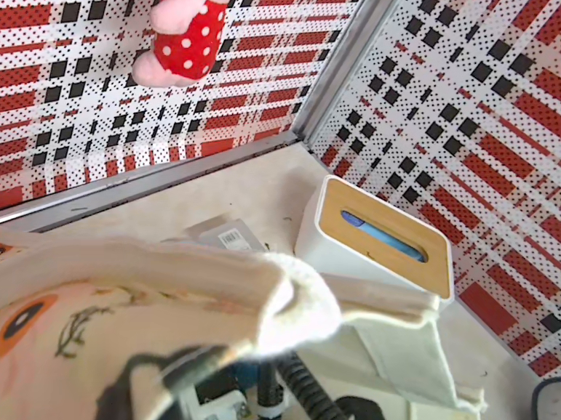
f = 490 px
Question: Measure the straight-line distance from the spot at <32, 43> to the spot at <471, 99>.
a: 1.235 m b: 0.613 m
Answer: b

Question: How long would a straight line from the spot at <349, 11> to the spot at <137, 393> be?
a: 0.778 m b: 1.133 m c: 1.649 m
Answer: a

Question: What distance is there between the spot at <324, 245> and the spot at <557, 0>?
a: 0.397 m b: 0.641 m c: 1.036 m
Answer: a

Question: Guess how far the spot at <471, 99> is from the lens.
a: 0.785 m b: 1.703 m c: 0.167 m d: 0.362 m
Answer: a

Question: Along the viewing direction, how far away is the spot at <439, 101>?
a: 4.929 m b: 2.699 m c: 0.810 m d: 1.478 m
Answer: c

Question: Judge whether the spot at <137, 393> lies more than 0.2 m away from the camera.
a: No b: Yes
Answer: a

